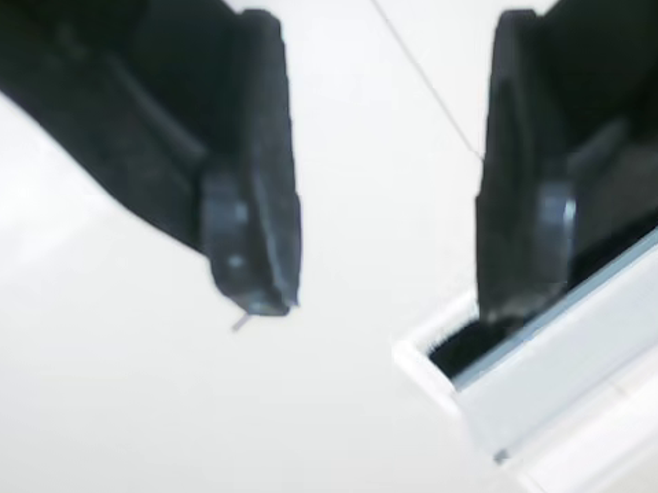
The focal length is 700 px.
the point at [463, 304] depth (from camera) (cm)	46
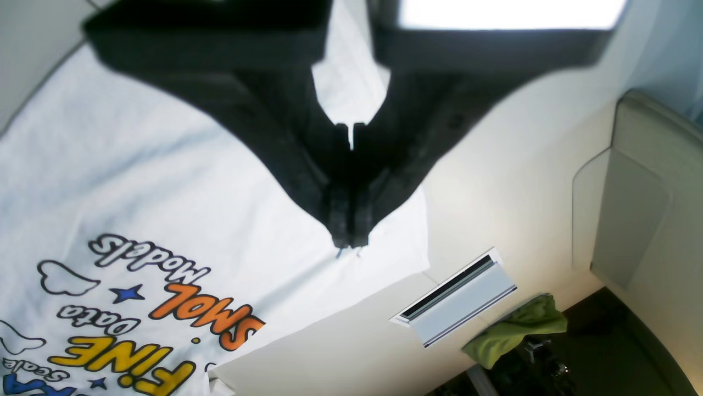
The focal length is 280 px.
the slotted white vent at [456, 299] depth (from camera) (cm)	65
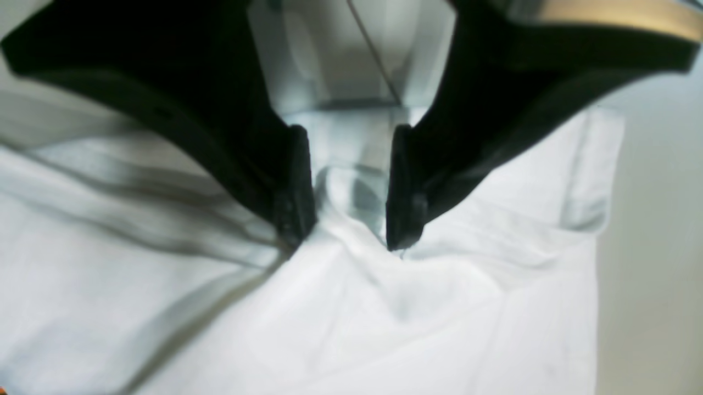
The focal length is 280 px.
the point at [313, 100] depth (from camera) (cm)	12
